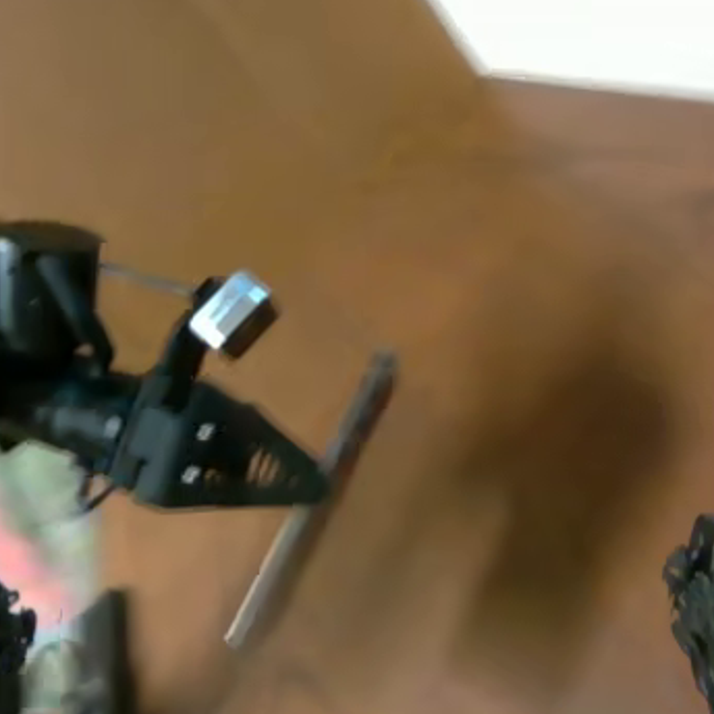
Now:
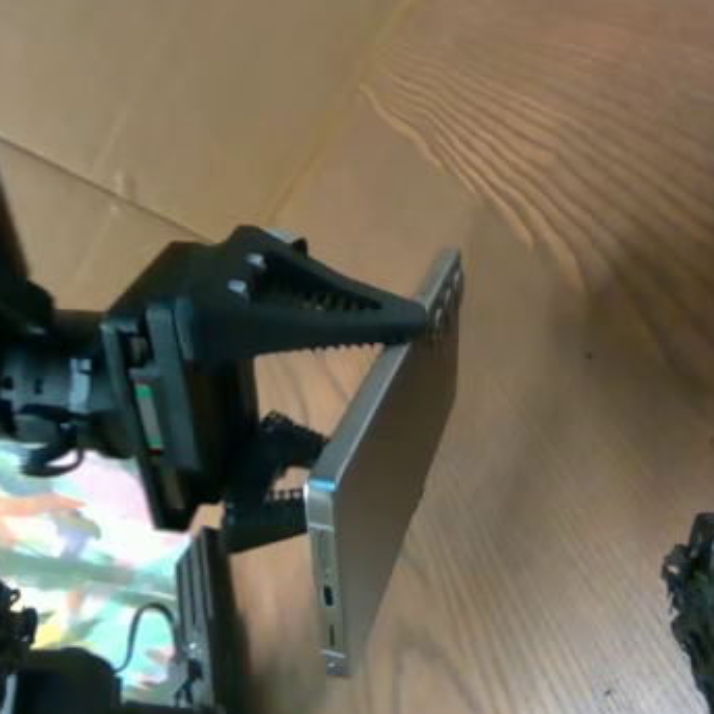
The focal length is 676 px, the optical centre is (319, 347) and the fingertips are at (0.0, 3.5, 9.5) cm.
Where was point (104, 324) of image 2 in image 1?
[145, 382]
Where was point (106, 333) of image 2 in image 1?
[144, 388]
